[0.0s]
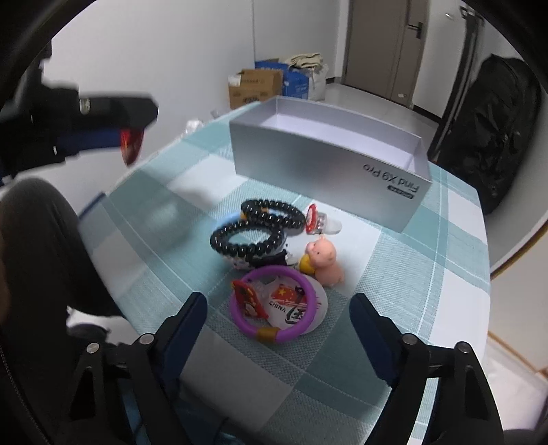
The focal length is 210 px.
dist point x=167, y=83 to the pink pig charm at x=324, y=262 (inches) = 42
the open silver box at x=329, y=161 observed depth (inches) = 6
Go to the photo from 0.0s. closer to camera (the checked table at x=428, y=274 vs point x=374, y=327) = point x=374, y=327
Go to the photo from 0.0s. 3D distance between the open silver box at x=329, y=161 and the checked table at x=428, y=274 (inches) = 5
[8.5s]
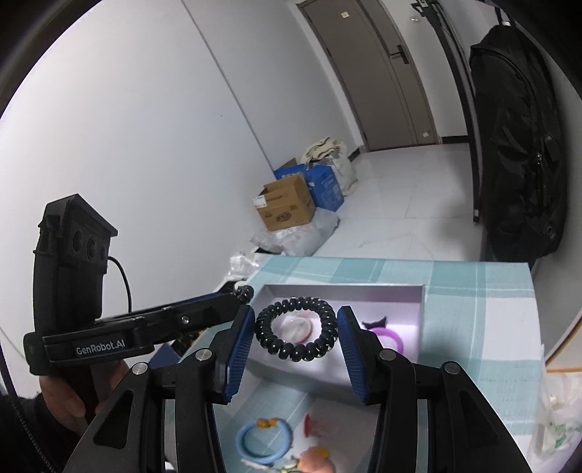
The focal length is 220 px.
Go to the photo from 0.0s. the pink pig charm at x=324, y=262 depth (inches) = 6
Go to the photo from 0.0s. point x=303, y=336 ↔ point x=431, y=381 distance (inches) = 4
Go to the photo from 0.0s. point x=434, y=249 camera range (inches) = 7
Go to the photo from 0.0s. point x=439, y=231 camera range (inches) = 7
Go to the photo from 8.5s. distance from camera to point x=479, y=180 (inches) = 27
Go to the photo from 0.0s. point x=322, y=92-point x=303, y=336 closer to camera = point x=303, y=336
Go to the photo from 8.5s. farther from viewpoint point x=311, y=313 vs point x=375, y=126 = point x=375, y=126
